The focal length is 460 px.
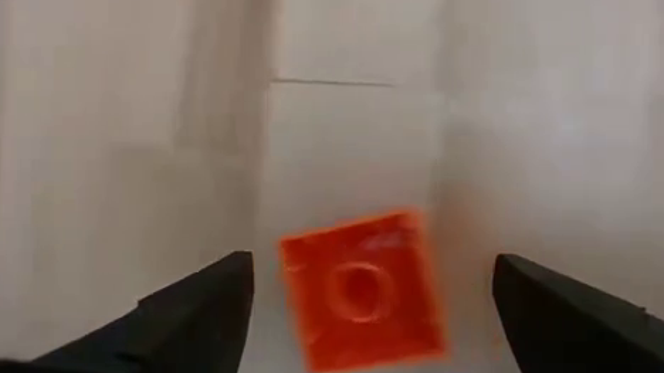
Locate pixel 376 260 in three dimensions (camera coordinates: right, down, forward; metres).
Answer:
(0.010, 0.016, 0.101)

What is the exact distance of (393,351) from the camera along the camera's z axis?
3.90 inches

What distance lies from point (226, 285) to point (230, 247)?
0.173ft

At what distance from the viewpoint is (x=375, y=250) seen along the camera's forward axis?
10.2 centimetres

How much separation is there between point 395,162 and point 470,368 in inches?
2.24

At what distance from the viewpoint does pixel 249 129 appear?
13.4cm

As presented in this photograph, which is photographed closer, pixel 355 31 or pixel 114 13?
pixel 355 31

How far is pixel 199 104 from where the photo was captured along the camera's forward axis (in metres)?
0.138

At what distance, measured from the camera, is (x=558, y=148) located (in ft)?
0.368

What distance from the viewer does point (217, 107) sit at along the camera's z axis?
5.38 inches

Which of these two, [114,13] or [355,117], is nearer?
[355,117]

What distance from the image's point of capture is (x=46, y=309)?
15.2cm

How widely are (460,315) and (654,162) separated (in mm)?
60

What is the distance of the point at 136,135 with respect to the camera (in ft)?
0.471

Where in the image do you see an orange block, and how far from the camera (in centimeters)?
[359,291], 10.2 centimeters

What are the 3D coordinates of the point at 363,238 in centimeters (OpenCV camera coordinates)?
(0.7, 1.2, 10.3)

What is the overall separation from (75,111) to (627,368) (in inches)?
6.33

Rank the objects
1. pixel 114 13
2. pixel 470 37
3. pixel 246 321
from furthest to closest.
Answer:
pixel 114 13
pixel 470 37
pixel 246 321
